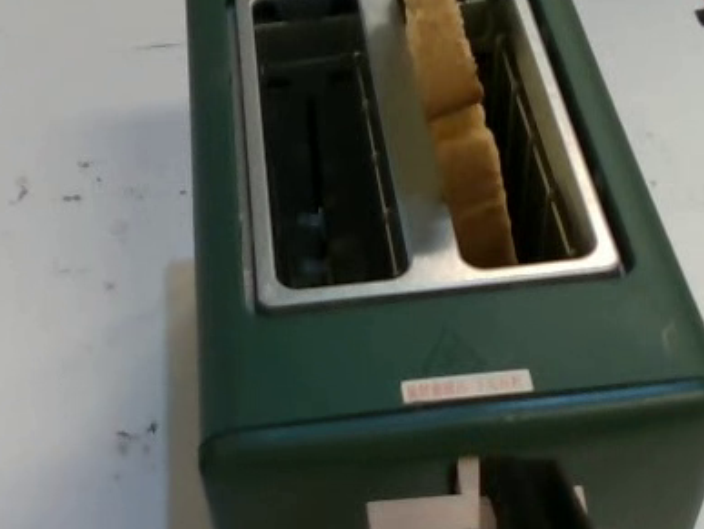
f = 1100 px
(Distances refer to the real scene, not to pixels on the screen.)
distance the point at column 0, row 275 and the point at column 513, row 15 11.0 in
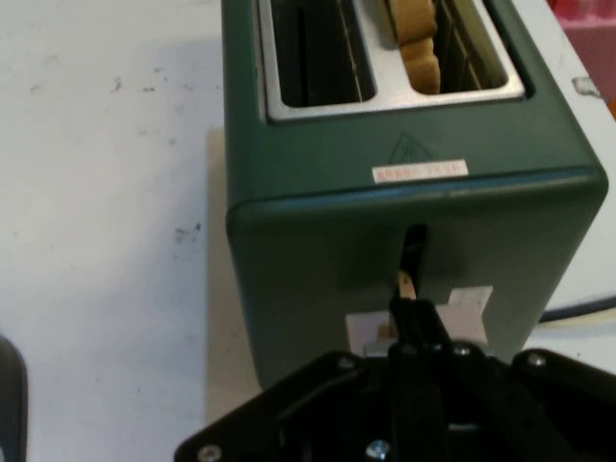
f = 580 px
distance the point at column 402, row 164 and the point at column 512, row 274 2.7 in
